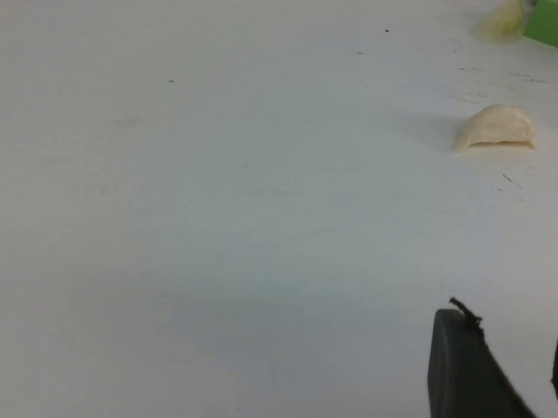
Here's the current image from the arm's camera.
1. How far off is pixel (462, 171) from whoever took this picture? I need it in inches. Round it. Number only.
12
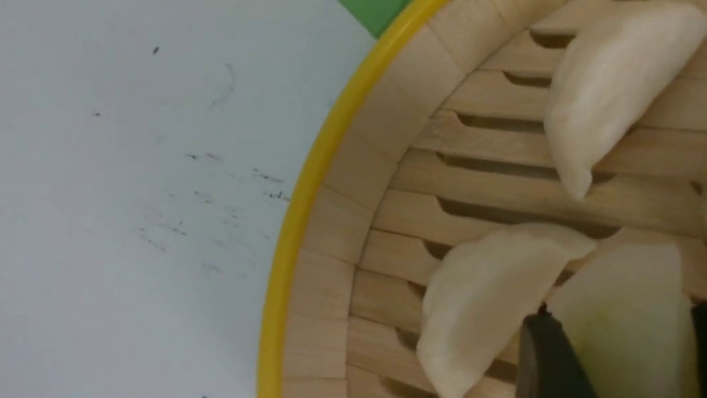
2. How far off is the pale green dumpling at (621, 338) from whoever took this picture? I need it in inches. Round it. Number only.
4
